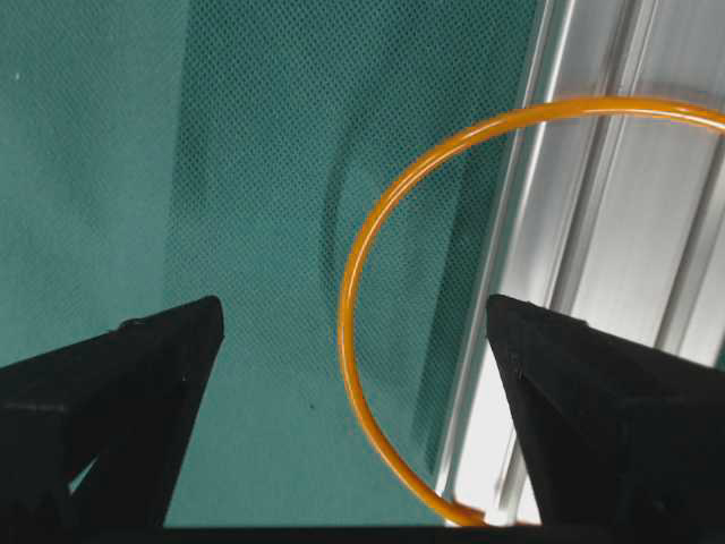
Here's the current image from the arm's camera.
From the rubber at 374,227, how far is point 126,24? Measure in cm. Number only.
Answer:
8.3
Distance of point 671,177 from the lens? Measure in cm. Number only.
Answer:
17.7
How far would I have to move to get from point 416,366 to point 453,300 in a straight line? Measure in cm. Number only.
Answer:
2.5
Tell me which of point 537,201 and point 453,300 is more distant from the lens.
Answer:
point 453,300
